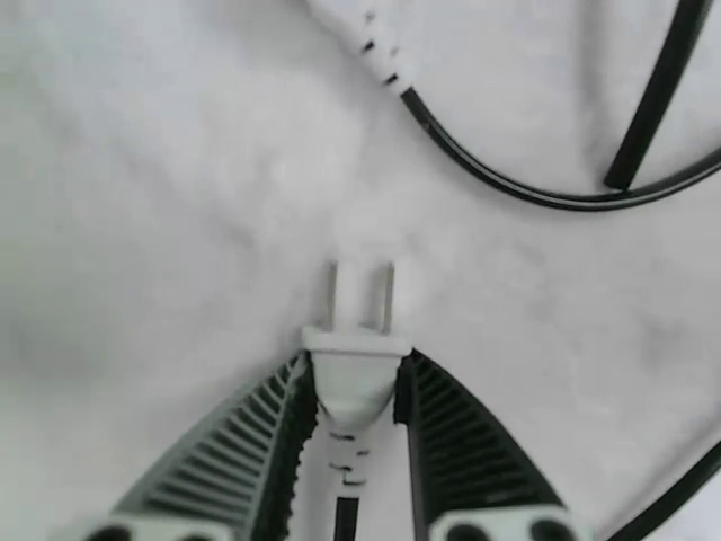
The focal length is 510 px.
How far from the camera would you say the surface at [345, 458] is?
roughly 12.7 centimeters
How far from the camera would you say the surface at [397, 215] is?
roughly 11.4 centimeters
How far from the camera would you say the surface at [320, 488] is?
roughly 13.3 centimeters
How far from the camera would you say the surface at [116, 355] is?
roughly 12.3 centimeters
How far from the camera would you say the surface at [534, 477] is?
roughly 8.5 centimeters
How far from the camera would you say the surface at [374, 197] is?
roughly 11.3 centimeters
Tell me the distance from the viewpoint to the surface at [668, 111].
roughly 10.7 centimeters
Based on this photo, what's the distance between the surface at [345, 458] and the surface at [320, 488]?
roughly 1.3 centimeters
